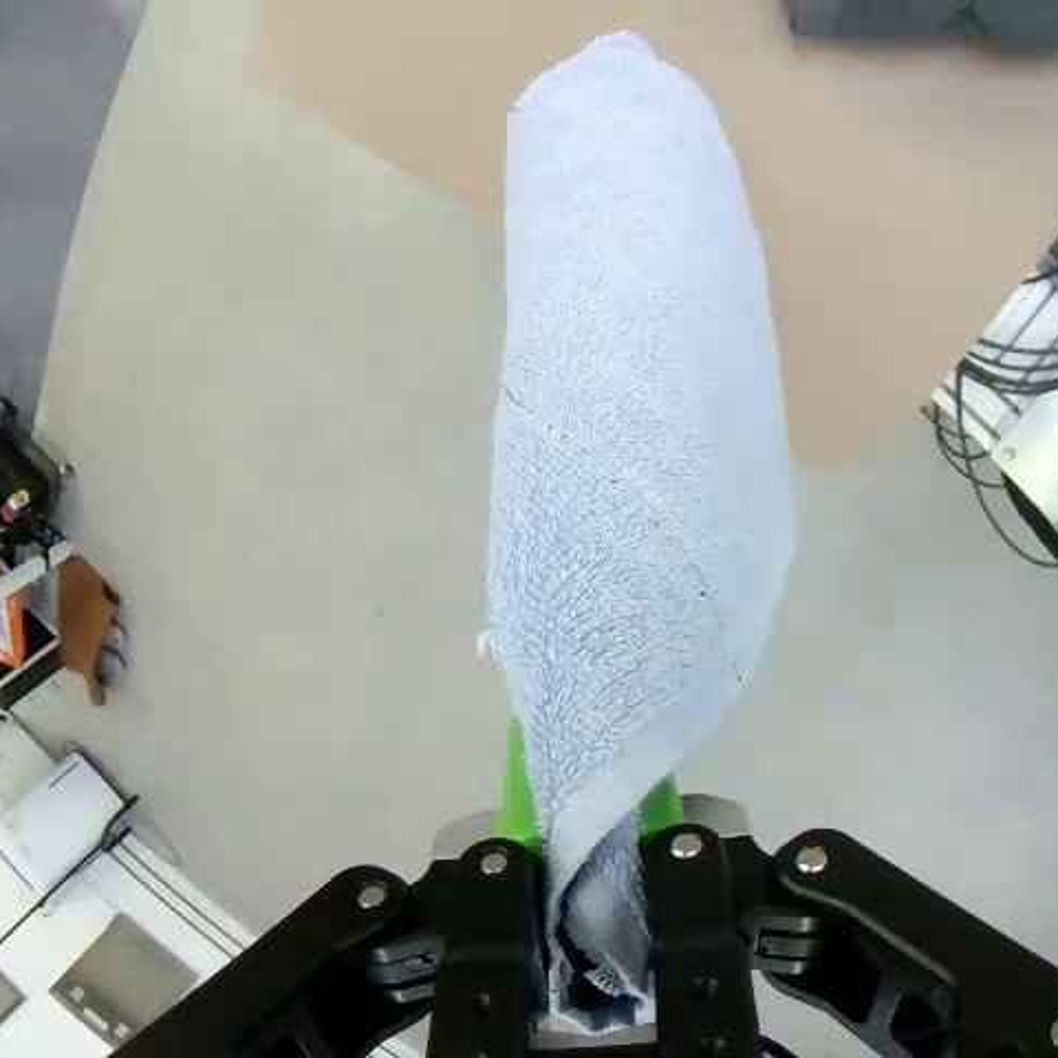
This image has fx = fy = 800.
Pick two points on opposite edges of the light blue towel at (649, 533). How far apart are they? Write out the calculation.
Physical size ≈ 5.8 cm
Opposite edges: (491, 526), (792, 540)
Apparent size = √((792 − 491)² + (540 − 526)²) = 301 px
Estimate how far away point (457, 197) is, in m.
0.552
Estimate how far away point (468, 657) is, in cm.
189.6
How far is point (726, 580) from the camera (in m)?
0.134
